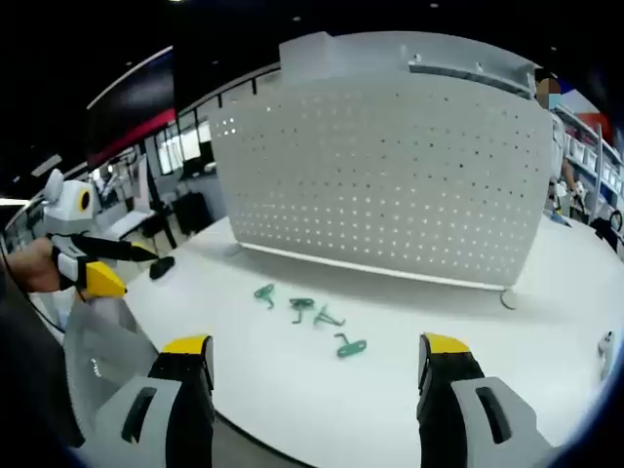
Now determine: the point at <428, 258> or the point at <263, 397>, which is farther from the camera? point at <428, 258>
From the camera's viewpoint, is the point at <475, 323> closer in than the point at <401, 281>? yep
From the camera, how far is the point at <211, 325> (cm)? Roughly is fine. Digits only. 32
So how far away from us is the point at <412, 361> in this picture (cm)? Roughly is fine. Digits only. 23
Let me check the distance from the point at <311, 71> to the point at <401, 281>. In cm, please. Roughly is fine. Digits only. 290
